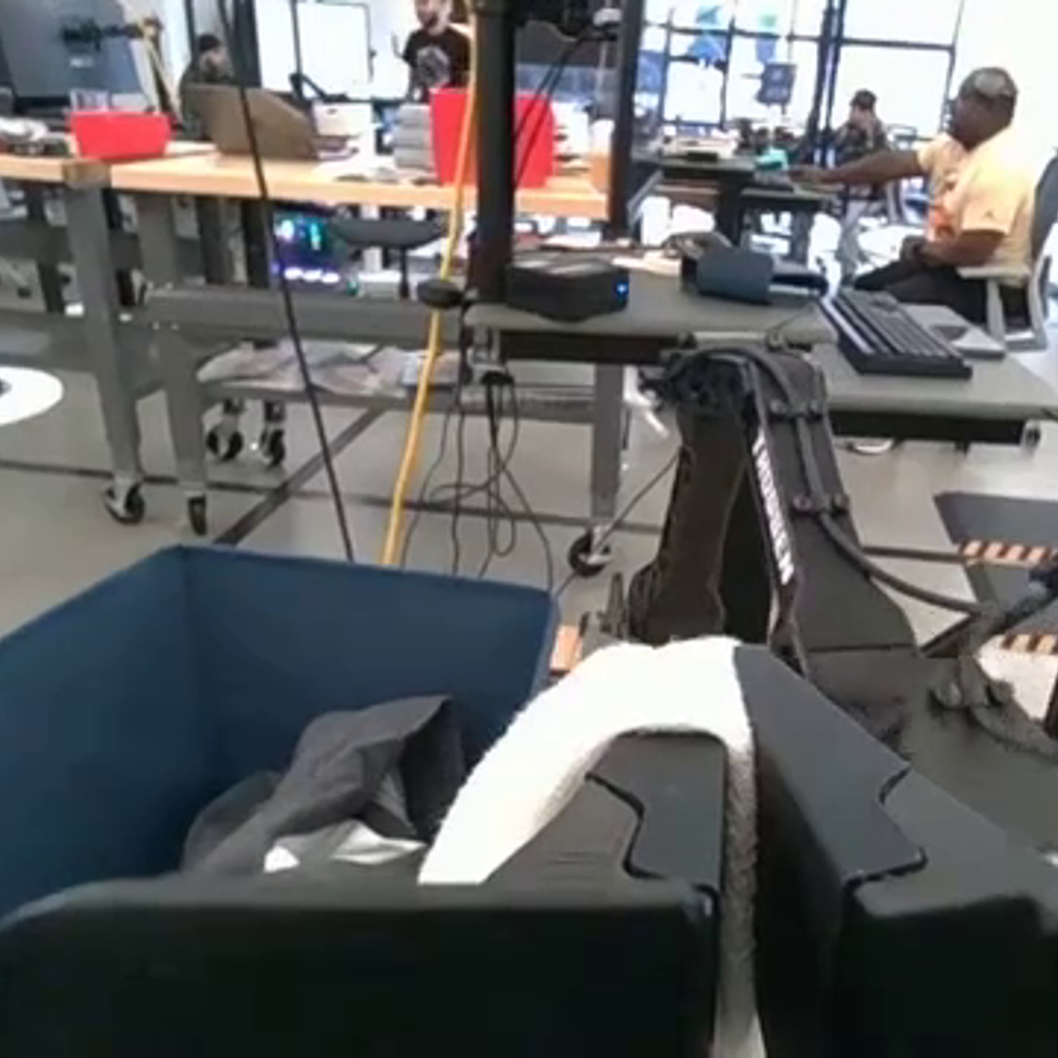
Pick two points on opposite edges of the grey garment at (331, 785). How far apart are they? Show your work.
Physical size ~ 16.4 cm
Endpoints: (205, 810), (462, 760)
Apparent size = sqrt((462 - 205)**2 + (810 - 760)**2) = 262 px
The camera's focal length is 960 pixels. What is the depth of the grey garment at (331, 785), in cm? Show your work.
Depth = focal length * physical size / apparent size = 960 * 16.4 / 262 = 60.1 cm
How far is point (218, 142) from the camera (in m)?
2.61
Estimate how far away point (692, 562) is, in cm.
72.9
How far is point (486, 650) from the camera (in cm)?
59.3
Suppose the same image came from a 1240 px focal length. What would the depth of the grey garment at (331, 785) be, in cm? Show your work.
Depth = focal length * physical size / apparent size = 1240 * 16.4 / 262 = 77.6 cm
